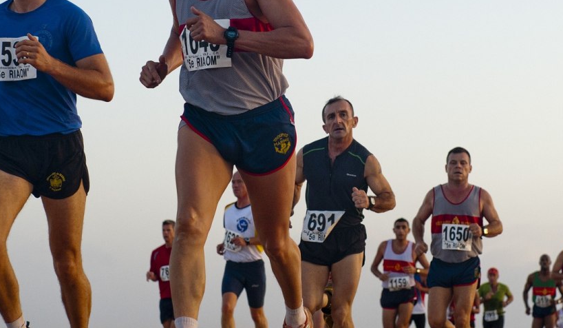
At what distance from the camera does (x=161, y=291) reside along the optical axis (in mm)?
15980

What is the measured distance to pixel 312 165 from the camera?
31.7 ft

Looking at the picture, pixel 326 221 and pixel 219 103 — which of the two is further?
pixel 326 221

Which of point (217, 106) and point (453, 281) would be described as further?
point (453, 281)

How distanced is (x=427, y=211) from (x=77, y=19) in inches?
236

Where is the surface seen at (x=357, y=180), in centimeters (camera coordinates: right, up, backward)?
(70, -16, -946)

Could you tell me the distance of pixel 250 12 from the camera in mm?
6347

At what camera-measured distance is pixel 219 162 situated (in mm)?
6252

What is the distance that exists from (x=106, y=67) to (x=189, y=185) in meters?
1.44

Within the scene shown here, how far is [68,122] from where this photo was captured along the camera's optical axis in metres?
6.99

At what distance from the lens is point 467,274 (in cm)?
1093

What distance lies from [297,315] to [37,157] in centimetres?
211

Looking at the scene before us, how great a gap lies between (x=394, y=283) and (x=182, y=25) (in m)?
12.0

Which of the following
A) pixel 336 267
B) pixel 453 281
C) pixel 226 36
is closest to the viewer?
pixel 226 36

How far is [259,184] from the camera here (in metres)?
6.32

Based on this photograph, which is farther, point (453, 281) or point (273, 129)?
point (453, 281)

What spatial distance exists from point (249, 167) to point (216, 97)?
471mm

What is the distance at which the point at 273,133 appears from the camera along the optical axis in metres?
6.28

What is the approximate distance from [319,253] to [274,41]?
353cm

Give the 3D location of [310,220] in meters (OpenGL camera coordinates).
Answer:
(0.27, -0.51, -9.41)

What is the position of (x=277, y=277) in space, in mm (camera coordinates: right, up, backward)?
(-30, -780, -7078)

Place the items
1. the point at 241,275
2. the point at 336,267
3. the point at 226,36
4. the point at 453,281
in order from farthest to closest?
the point at 241,275
the point at 453,281
the point at 336,267
the point at 226,36

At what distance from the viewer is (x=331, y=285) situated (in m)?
9.77
